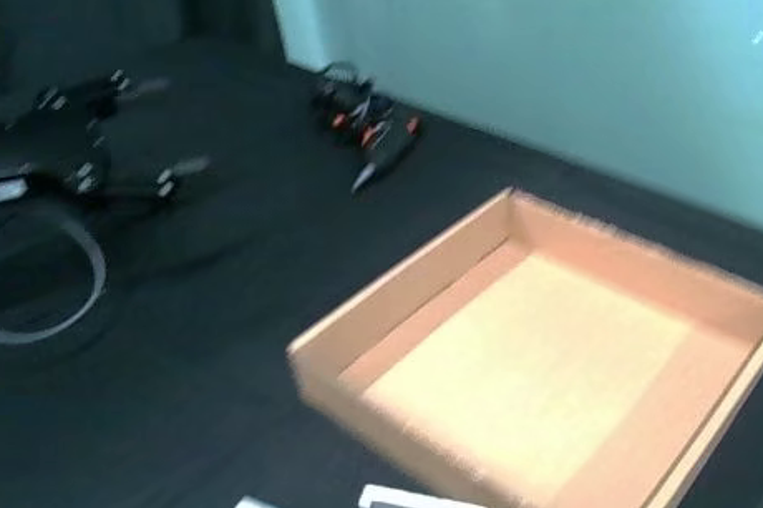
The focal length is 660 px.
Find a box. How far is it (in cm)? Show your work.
Location: (553, 367)
Edge pixels: (405, 260), (705, 461)
Span in pixels = √((705 - 405)² + (461 - 260)²) = 361 px
True span ≈ 20.3 cm
Distance from the camera = focal length · true span / span in pixels = 660 · 20.3 / 361 = 37.1 cm
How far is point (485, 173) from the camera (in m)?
0.556
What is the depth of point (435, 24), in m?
0.945
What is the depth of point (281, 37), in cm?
104.4
